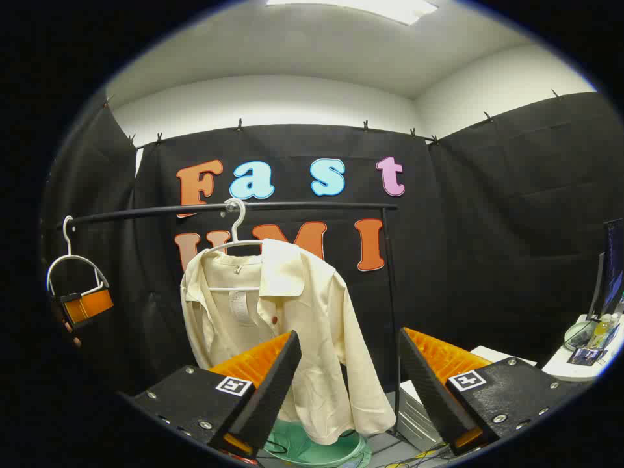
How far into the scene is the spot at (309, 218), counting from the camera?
1145 mm
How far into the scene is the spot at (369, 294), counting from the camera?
1154 mm
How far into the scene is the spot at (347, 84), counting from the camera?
1799 mm
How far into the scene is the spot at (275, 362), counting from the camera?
97 mm
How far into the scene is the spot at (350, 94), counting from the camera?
1743 mm
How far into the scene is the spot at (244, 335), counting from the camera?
394 mm
